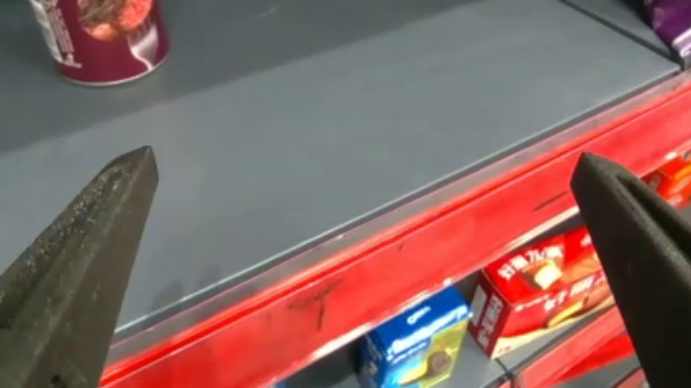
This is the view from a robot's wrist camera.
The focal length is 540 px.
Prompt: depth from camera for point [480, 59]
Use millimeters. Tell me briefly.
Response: Point [480, 59] sits 330 mm from the camera.

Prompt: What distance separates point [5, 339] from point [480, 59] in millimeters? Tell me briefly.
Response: The vector from point [5, 339] to point [480, 59] has a length of 306 mm.

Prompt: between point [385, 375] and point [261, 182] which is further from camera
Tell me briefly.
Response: Comparing how far point [385, 375] and point [261, 182] are from the camera, the farther is point [385, 375].

